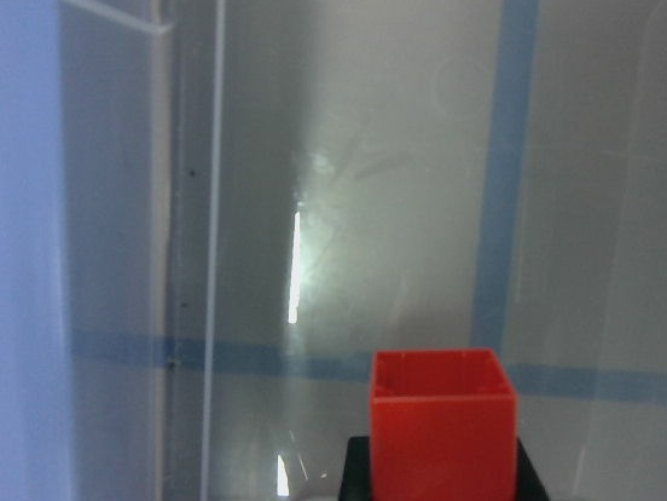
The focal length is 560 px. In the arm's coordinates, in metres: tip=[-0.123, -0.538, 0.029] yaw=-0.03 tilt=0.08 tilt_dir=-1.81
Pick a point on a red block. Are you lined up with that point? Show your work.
Red block: pixel (442, 448)
Where the gripper would land: (433, 469)
Gap right in the image ≈ 0.000 m
Gap up in the image ≈ 0.023 m
Image right, in the arm's axes = (cos(yaw), sin(yaw)) = (cos(-0.03), sin(-0.03)) = (1.000, -0.030)
Image up, in the arm's axes = (-sin(yaw), cos(yaw)) = (0.030, 1.000)
Move = gap right × image right + gap up × image up = 0.000 × (1.000, -0.030) + 0.023 × (0.030, 1.000) = (0.001, 0.023) m
New position = tip + move = (-0.123, -0.538) + (0.001, 0.023) = (-0.122, -0.515) m
Distance to move = √(0.001² + 0.023²) = 0.023 m
Lined up (within 0.02 m)? 0.023 ≥ 0.02, so no
